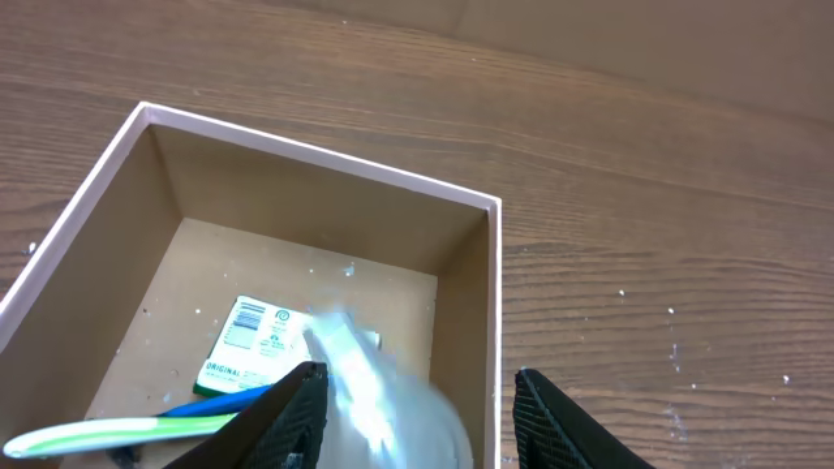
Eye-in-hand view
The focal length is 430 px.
Figure out the distance from the fingertips to the small green-and-white packet seen at (254, 341). A rough figure will do. Spell it out.
Answer:
sixteen centimetres
